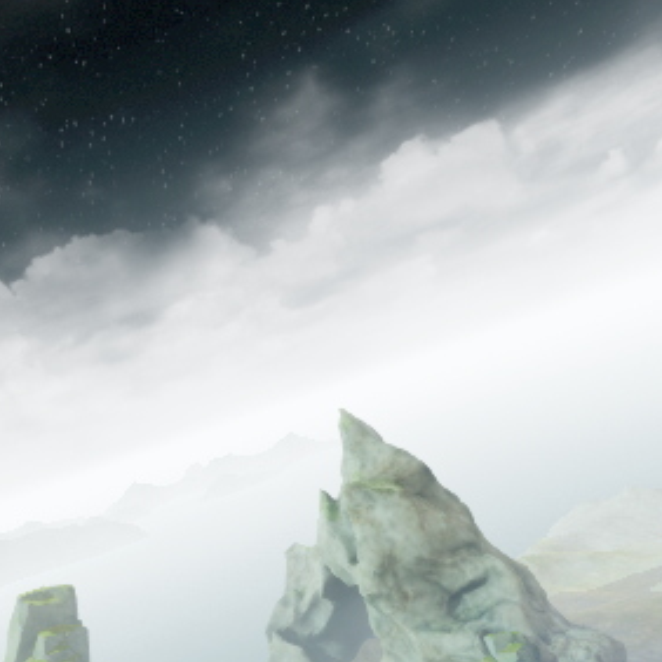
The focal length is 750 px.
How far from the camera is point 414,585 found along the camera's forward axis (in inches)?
2796

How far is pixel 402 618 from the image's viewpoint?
69420mm

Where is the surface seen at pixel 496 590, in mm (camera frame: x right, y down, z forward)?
(14374, 24119, 71442)

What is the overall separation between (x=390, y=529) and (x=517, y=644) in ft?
46.3

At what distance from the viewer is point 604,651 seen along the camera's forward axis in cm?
6678

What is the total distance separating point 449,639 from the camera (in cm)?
6762

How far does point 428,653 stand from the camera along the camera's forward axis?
66874 millimetres

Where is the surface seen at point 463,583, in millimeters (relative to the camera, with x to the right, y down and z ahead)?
(11545, 23655, 71486)

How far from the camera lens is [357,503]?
72.8 m

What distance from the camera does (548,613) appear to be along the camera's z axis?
71.2 meters

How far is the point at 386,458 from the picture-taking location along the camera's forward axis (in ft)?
247

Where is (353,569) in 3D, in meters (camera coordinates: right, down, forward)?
(1.69, 23.24, 72.48)

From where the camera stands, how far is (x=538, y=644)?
2642 inches
